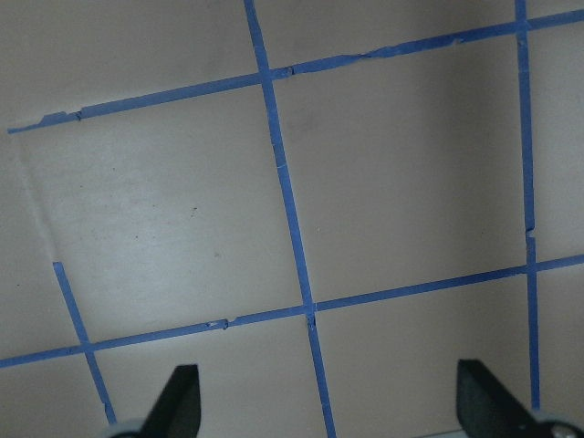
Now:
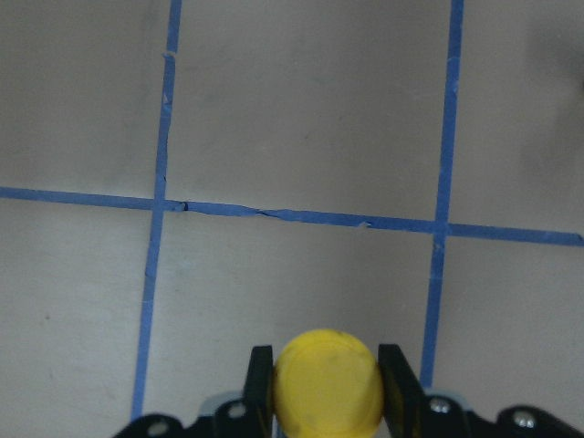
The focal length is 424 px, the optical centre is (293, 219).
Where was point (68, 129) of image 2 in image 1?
[152, 25]
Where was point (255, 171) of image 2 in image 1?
[347, 17]
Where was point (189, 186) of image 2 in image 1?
[289, 50]
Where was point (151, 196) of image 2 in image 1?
[256, 70]
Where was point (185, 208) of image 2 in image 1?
[292, 72]
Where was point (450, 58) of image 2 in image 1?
out of view
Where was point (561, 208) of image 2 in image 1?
out of view
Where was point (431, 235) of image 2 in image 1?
[514, 35]
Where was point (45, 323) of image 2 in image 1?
[193, 213]
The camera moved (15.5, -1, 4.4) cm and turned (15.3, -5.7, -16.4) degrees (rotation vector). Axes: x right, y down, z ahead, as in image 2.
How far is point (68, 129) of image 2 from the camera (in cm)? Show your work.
In image 1: (152, 25)
Lens distortion: small
With the camera's turn undone = (152, 25) rotated by (-15.3, 5.7, 16.4) degrees = (246, 129)
Shift in x = 246 - 68 = 178 px
Pixels from centre = 246 - 293 = -47 px
Depth = (focal length * move right - pixels from centre * move ahead) / shift = (424 * 15.5 - (-47) * 4.4) / 178 = (6572 - (-206.8)) / 178 = 6778.8 / 178 = 38.1 cm
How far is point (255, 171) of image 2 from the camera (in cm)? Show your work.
In image 1: (347, 17)
Lens distortion: small
With the camera's turn undone = (347, 17) rotated by (-15.3, 5.7, 16.4) degrees = (421, 166)
Shift in x = 421 - 255 = 166 px
Pixels from centre = 421 - 293 = 128 px
Depth = (focal length * move right - pixels from centre * move ahead) / shift = (424 * 15.5 - 128 * 4.4) / 166 = (6572 - 563.2) / 166 = 6008.8 / 166 = 36.2 cm
